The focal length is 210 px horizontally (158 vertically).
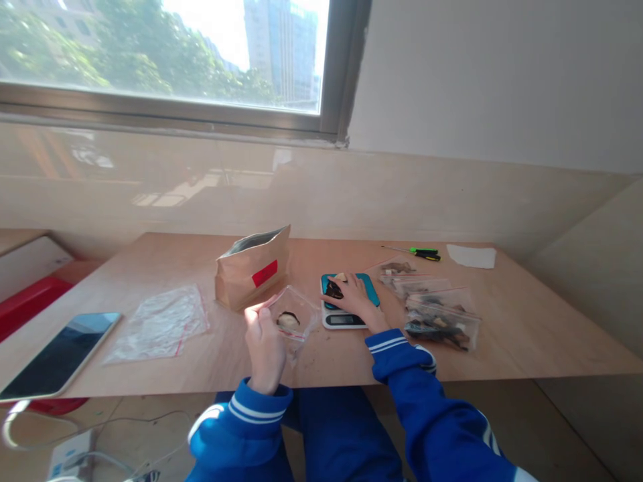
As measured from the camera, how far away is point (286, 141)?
51.8cm

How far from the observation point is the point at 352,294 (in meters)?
0.459

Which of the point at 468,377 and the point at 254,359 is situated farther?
the point at 468,377

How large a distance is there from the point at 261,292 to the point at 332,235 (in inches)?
13.72

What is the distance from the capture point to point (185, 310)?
1.530 ft

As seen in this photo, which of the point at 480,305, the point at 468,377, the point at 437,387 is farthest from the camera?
the point at 480,305

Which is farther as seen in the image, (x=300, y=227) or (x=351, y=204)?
(x=300, y=227)

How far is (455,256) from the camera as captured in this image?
27.64 inches

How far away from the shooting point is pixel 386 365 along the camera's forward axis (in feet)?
1.047

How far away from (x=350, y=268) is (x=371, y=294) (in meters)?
0.133

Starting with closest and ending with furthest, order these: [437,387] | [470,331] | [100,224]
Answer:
[437,387] → [470,331] → [100,224]

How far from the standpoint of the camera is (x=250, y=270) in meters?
0.406

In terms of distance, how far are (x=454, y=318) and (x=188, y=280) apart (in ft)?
2.092

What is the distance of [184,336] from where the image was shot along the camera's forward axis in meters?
0.417

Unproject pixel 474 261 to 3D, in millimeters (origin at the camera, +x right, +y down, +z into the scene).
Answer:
(505, 91, 677)

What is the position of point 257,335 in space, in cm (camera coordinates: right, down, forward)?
(-8.5, 16.9, 29.0)

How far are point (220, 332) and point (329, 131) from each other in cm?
63.7

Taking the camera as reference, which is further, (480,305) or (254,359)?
(480,305)

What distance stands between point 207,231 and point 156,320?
1.228ft

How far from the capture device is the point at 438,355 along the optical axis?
1.351 feet

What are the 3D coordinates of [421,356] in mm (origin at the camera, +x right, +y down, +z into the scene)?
(158, 242, 327)

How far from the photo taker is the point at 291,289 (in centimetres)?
38.3

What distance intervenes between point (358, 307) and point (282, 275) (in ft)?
0.836
